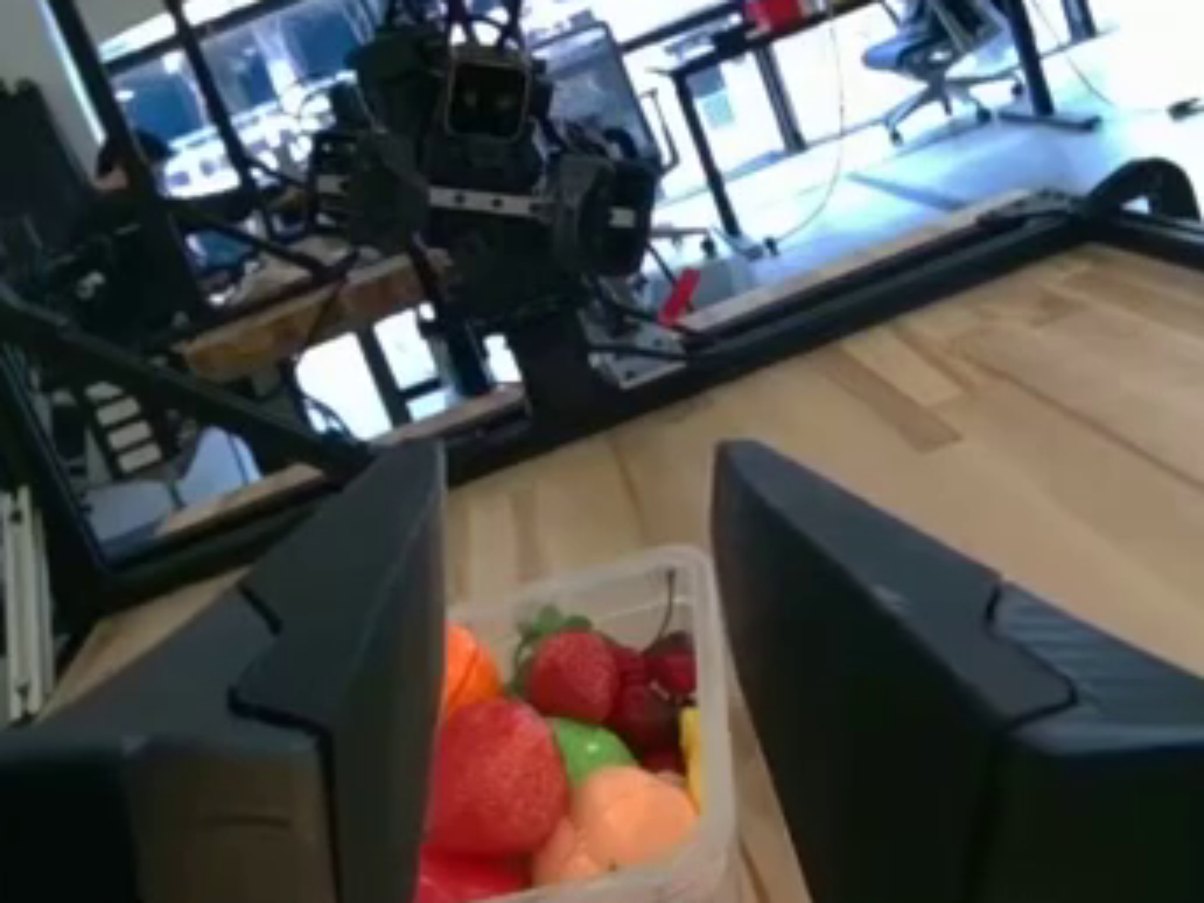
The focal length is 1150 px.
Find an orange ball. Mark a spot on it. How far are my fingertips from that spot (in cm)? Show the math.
Where the fingertips would meet: at (613, 489), depth: about 10.9 cm
Orange ball: at (631, 817), depth: about 31.8 cm
Ahead = object depth - fingertip depth = 31.8 - 10.9 = 20.9 cm
Right of the fingertips: about 2.6 cm
Down from the fingertips: about 12.7 cm
Straight-line distance = sqrt(ahead^2 + right^2 + down^2) = sqrt(20.9^2 + 2.6^2 + 12.7^2) = 24.6 cm
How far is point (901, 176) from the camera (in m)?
4.042
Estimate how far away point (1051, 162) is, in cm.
353.4
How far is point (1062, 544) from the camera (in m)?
0.455
